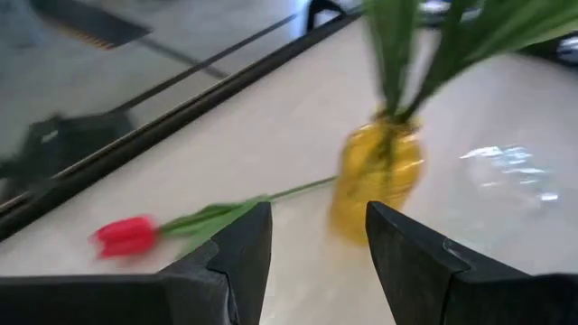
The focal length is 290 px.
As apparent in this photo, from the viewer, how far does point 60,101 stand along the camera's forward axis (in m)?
1.763

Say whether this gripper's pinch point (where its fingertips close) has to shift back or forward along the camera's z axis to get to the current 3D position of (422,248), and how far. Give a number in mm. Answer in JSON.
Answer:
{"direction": "back", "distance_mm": 41}

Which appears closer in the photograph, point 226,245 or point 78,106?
point 226,245

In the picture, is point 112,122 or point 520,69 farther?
point 112,122

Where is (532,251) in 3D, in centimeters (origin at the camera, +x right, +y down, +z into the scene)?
(23.9, 8.6, 28.8)

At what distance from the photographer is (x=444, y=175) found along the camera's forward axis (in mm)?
353

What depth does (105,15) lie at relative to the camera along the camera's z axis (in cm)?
257.1

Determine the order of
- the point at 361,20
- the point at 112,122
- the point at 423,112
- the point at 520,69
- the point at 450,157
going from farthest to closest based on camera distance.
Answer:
the point at 112,122
the point at 361,20
the point at 520,69
the point at 423,112
the point at 450,157

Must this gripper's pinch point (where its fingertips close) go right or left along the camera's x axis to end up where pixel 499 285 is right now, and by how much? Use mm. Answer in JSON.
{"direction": "right", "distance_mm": 23}

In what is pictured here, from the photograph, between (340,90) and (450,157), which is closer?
(450,157)

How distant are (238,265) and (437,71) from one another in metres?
0.133

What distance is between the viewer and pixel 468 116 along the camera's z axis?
43.6 centimetres

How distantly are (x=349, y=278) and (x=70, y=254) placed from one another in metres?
0.251

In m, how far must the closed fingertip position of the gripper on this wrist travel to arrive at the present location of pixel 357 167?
0.117

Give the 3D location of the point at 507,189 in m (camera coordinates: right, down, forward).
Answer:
(0.172, 0.019, 0.232)

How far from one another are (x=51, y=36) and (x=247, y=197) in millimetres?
2876

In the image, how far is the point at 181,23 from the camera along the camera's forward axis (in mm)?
2547

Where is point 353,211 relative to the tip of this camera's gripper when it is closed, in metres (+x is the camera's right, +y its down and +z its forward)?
(0.042, 0.020, 0.138)

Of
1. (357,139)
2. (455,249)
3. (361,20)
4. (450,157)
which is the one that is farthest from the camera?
(361,20)

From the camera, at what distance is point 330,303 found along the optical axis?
24.4 centimetres

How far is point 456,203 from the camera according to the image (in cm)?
32.5

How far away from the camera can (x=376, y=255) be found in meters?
0.095

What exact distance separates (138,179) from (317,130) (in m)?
0.226

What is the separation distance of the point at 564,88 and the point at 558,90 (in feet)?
0.057

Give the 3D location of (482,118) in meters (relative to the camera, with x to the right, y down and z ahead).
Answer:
(0.285, -0.070, 0.435)

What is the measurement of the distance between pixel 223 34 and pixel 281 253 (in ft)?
8.308

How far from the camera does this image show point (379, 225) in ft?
0.301
